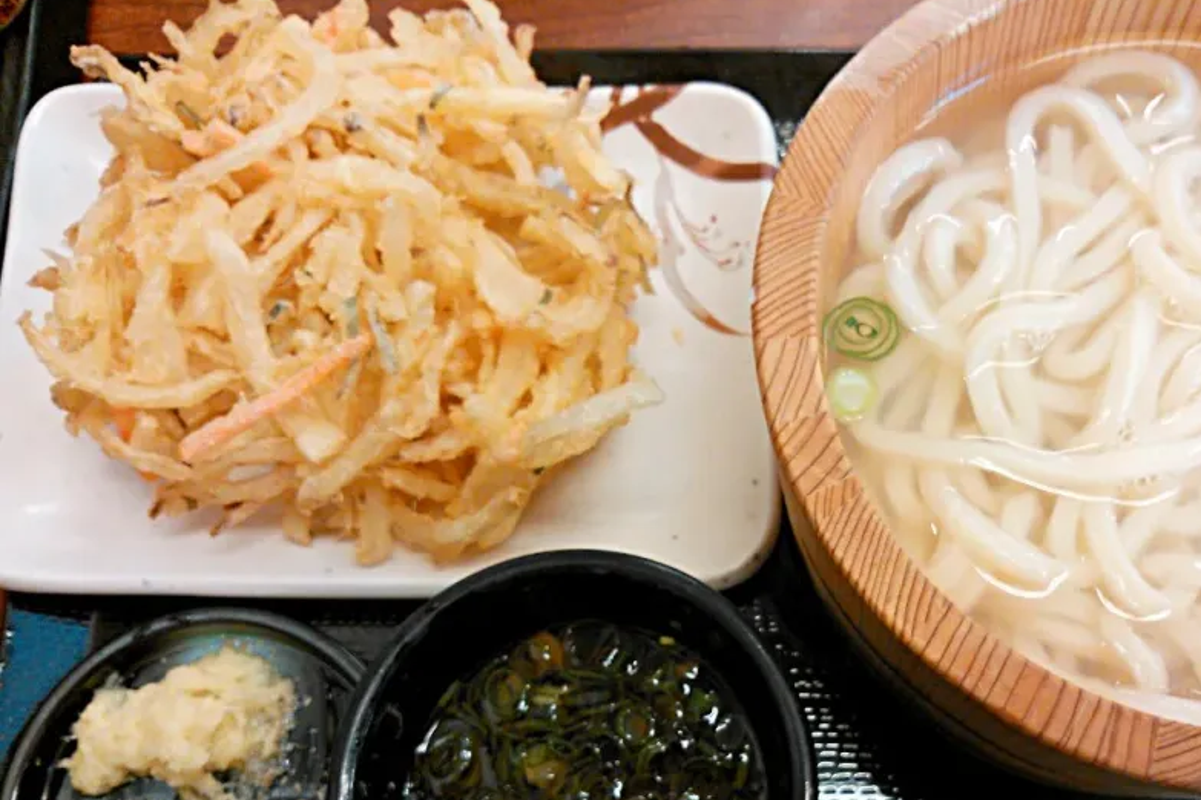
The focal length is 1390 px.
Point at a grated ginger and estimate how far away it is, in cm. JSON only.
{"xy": [184, 728], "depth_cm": 29.0}
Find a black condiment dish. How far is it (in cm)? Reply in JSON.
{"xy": [411, 713], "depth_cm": 27.9}
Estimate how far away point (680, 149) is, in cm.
35.3
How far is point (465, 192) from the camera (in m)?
0.32
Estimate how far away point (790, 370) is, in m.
0.24
